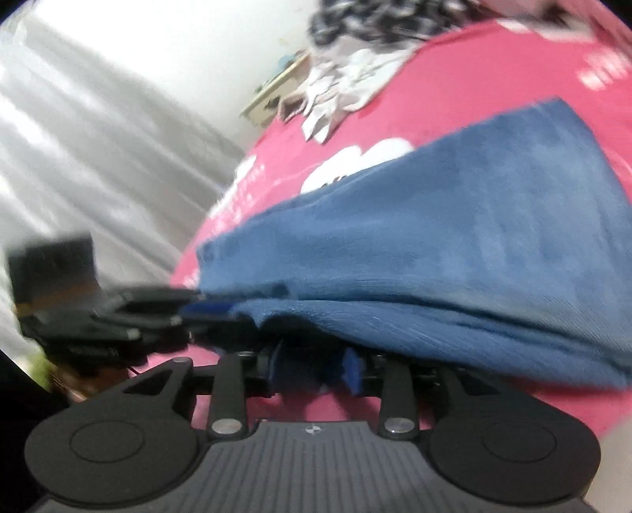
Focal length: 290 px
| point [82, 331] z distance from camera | 12.3 centimeters. |
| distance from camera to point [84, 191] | 110.4 centimeters. |
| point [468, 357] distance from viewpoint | 8.1 centimeters. |
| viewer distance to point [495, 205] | 14.0 centimeters. |
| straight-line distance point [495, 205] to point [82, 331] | 24.0 centimeters. |
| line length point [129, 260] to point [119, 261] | 5.8 centimeters. |
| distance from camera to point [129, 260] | 131.0 centimeters. |
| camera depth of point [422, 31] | 38.0 centimeters. |
